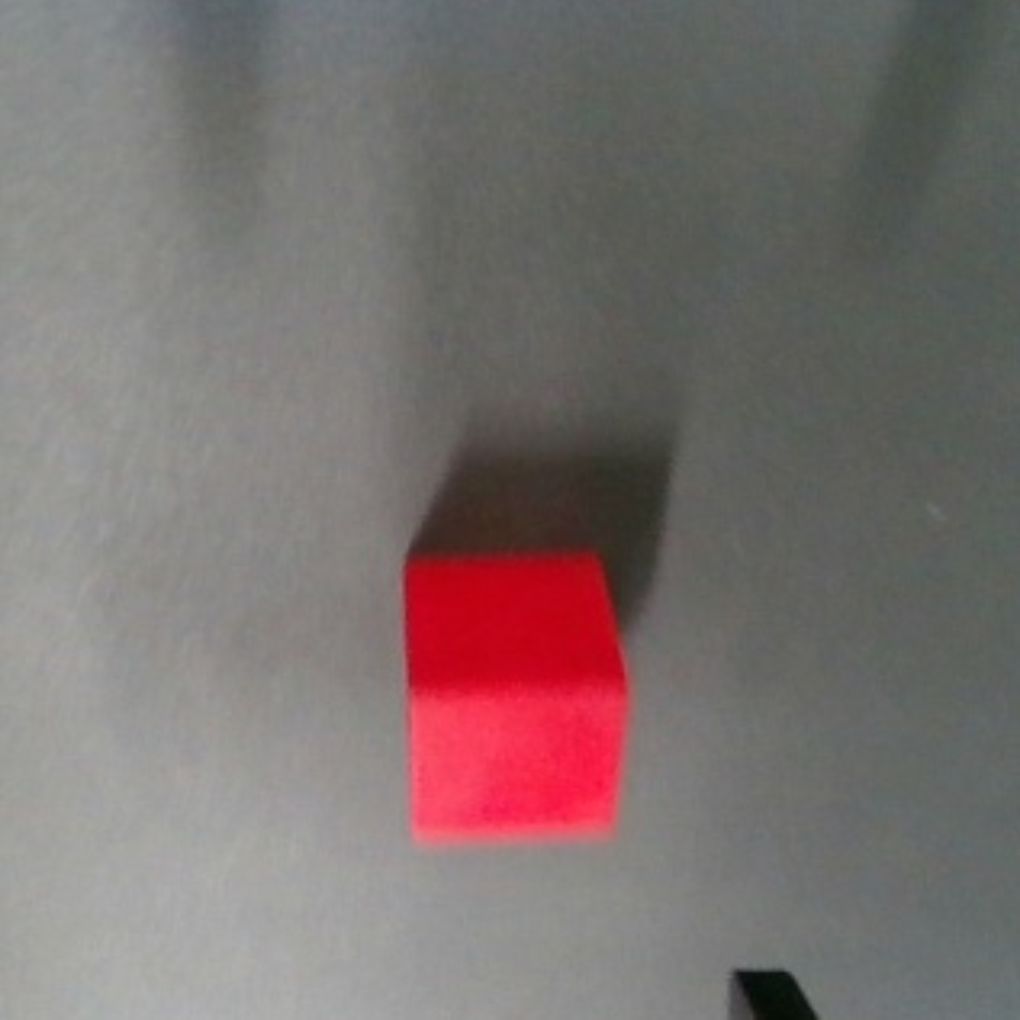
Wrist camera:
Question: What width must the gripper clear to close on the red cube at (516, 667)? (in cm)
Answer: I'd estimate 3.2 centimetres.

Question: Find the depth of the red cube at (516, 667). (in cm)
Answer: Estimated at 19.2 centimetres.

